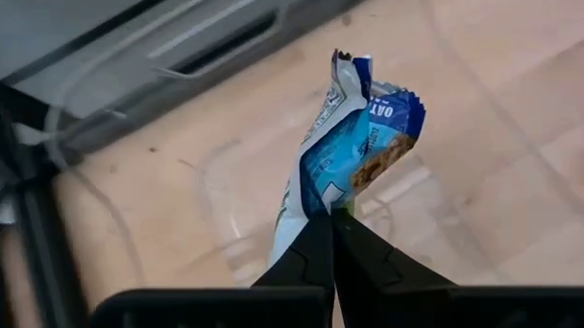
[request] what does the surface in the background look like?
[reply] it's a light tan, wood-like surface.
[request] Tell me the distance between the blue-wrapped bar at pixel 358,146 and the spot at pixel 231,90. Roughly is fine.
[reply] 174 mm
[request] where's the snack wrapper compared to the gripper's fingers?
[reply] held between the fingertips
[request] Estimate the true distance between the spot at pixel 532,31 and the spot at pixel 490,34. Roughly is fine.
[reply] 29 mm
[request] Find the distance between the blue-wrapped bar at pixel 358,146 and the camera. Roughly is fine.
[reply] 95 mm
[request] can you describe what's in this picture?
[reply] a black gripper is holding a crinkled blue and white snack wrapper above a blurry clear plastic container, with some grey and black equipment off to the left.
